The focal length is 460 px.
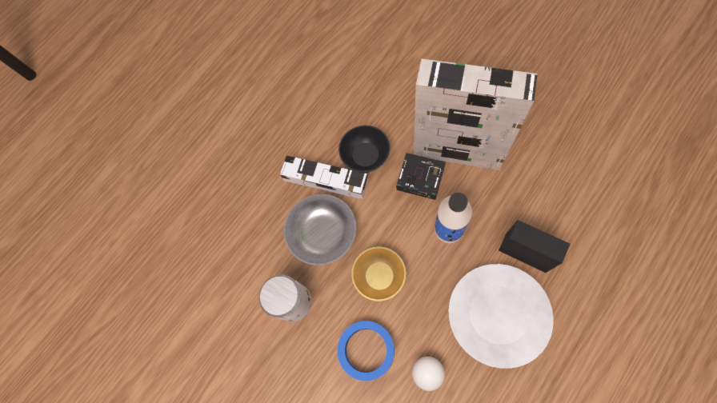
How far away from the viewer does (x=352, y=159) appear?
0.970 meters

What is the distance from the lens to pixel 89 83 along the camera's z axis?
3.646 ft

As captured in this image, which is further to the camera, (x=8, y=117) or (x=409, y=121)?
(x=8, y=117)

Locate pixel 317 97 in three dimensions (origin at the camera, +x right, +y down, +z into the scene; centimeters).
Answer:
(-9.4, -23.5, 103.4)

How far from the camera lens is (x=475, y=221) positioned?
907mm

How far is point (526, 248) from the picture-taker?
0.792 meters

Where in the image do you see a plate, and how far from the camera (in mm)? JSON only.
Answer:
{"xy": [501, 316], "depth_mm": 841}

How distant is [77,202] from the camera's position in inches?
39.76

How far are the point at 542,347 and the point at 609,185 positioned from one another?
352mm

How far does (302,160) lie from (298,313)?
31.3cm

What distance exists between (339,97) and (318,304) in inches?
18.12

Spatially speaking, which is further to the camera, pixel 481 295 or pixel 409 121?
pixel 409 121

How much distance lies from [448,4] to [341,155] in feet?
1.534

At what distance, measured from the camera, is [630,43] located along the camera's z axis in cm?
99.8

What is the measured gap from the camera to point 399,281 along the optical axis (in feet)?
2.843

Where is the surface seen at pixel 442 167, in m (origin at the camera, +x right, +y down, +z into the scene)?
(0.169, -0.069, 0.922)

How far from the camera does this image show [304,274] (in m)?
0.907

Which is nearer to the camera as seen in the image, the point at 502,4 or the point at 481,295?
the point at 481,295

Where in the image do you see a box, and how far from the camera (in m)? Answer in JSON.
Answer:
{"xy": [420, 176], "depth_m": 0.921}
